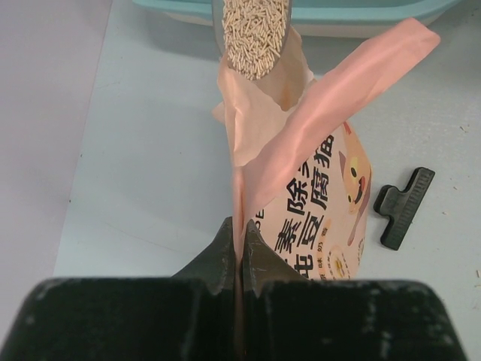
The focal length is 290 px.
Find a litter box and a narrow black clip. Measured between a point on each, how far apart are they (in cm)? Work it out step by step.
Litter box: pixel (316, 18), depth ~ 29.9 cm
Narrow black clip: pixel (396, 204), depth ~ 33.9 cm
Offset across the image ~ 22.0 cm
Depth offset = 33.9 - 29.9 = 4.0 cm
Straight-line distance = sqrt(offset across the image**2 + depth offset**2) = sqrt(22.0**2 + 4.0**2) = 22.4 cm
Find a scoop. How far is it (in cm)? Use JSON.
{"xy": [256, 58], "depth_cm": 14.1}
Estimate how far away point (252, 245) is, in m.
0.102
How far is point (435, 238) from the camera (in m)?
0.334
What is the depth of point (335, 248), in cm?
22.4
